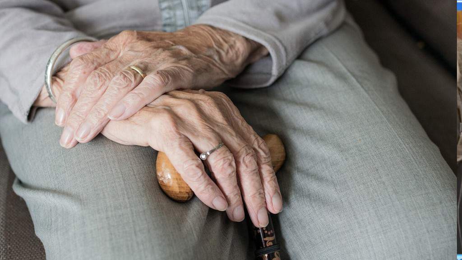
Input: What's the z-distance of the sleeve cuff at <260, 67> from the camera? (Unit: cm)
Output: That's 56.5 cm.
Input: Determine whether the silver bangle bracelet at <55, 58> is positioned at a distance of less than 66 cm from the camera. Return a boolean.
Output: true
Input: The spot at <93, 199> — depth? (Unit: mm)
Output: About 431 mm.
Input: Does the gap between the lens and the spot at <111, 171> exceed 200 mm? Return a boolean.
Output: true
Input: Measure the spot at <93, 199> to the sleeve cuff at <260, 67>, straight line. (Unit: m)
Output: I'd say 0.219 m.
